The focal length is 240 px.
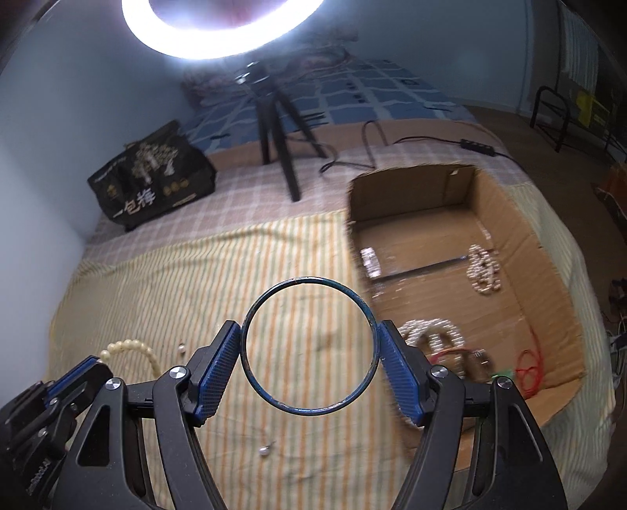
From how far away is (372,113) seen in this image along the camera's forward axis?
1.609ft

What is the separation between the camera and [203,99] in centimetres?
83.4

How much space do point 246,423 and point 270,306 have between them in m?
0.120

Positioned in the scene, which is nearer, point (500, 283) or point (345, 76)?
point (500, 283)

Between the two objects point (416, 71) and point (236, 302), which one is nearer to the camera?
point (236, 302)

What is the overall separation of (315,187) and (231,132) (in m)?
0.394

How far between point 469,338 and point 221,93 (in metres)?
1.156

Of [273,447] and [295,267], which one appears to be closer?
[273,447]

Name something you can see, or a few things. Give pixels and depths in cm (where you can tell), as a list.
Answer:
- thin dark blue bangle [310, 409]
- cardboard box [548, 274]
- small pearl earring [265, 451]: 15.9 cm
- cable [442, 140]

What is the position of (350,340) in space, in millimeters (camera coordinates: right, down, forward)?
(37, 70, 205)

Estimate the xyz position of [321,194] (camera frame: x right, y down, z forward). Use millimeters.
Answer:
(17, -92, 326)

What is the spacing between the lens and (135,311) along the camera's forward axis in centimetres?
27.2

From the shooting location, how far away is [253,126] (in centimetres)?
56.0

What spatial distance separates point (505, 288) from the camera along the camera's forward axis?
0.617 feet

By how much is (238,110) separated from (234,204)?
0.575m

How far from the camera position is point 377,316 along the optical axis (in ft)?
0.685

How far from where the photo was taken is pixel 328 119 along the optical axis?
19.92 inches

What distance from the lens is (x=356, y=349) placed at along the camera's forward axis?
0.199 meters
